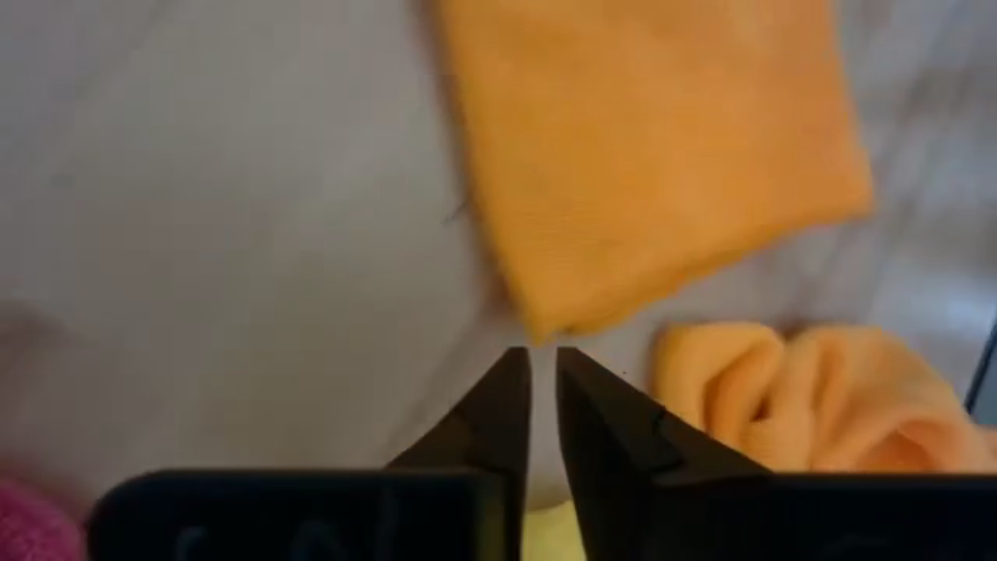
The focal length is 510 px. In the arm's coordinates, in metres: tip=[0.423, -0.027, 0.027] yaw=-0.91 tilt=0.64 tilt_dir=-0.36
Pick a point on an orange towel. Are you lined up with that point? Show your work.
Orange towel: pixel (826, 402)
Going straight down, the gripper lands at: (478, 353)
Gap right in the image ≈ 0.137 m
Gap up in the image ≈ -0.028 m
Image right, in the arm's axes = (cos(yaw), sin(yaw)) = (cos(-0.91), sin(-0.91)) = (0.614, -0.790)
Image up, in the arm's axes = (-sin(yaw), cos(yaw)) = (0.790, 0.614)
Move = gap right × image right + gap up × image up = 0.137 × (0.614, -0.790) + (-0.028) × (0.790, 0.614) = (0.062, -0.125) m
New position = tip + move = (0.423, -0.027) + (0.062, -0.125) = (0.485, -0.152) m
Distance to move = √(0.062² + (-0.125)²) = 0.140 m
Lined up (within 0.02 m)? 0.140 ≥ 0.02, so no
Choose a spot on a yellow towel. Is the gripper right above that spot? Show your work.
Yellow towel: pixel (659, 119)
Going straight down, the gripper lands at: (478, 353)
Gap right in the image ≈ 0.061 m
Gap up in the image ≈ 0.070 m
Image right, in the arm's axes = (cos(yaw), sin(yaw)) = (cos(-0.91), sin(-0.91)) = (0.614, -0.790)
Image up, in the arm's axes = (-sin(yaw), cos(yaw)) = (0.790, 0.614)
Move = gap right × image right + gap up × image up = 0.061 × (0.614, -0.790) + 0.070 × (0.790, 0.614) = (0.093, -0.005) m
New position = tip + move = (0.423, -0.027) + (0.093, -0.005) = (0.516, -0.032) m
Distance to move = √(0.093² + (-0.005)²) = 0.093 m
Lined up (within 0.02 m)? 0.093 ≥ 0.02, so no
